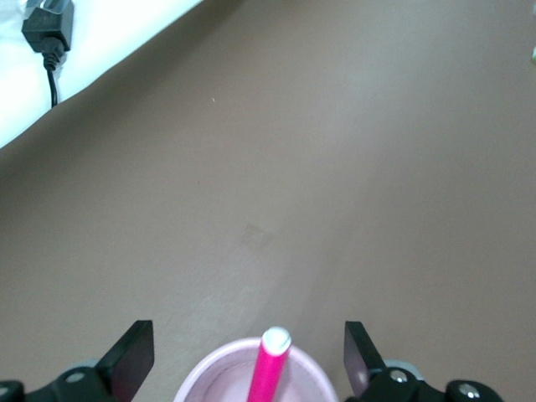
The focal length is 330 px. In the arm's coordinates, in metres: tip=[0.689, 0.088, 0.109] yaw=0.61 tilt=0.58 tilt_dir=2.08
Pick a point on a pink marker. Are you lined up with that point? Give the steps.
Pink marker: pixel (270, 372)
Going straight down, the gripper lands at: (250, 332)
Offset right in the picture ≈ 0.011 m
Offset up in the picture ≈ -0.020 m
Picture right, in the arm's axes = (cos(yaw), sin(yaw)) = (cos(0.61), sin(0.61)) = (0.820, 0.573)
Picture up, in the arm's axes = (-sin(yaw), cos(yaw)) = (-0.573, 0.820)
Move = offset right * picture right + offset up * picture up = 0.011 * (0.820, 0.573) + (-0.020) * (-0.573, 0.820) = (0.020, -0.010) m
Goal = tip + move = (0.689, 0.088) + (0.020, -0.010) = (0.709, 0.078) m
Distance to move = sqrt(0.020^2 + (-0.010)^2) = 0.022 m
Lined up (within 0.02 m)? 0.022 >= 0.02, so no
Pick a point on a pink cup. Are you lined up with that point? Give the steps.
Pink cup: pixel (214, 376)
Going straight down, the gripper lands at: (250, 332)
Offset right in the picture ≈ -0.021 m
Offset up in the picture ≈ -0.022 m
Picture right, in the arm's axes = (cos(yaw), sin(yaw)) = (cos(0.61), sin(0.61)) = (0.820, 0.573)
Picture up, in the arm's axes = (-sin(yaw), cos(yaw)) = (-0.573, 0.820)
Move = offset right * picture right + offset up * picture up = -0.021 * (0.820, 0.573) + (-0.022) * (-0.573, 0.820) = (-0.005, -0.030) m
Goal = tip + move = (0.689, 0.088) + (-0.005, -0.030) = (0.684, 0.058) m
Distance to move = sqrt((-0.005)^2 + (-0.030)^2) = 0.030 m
Lined up (within 0.02 m)? 0.030 >= 0.02, so no
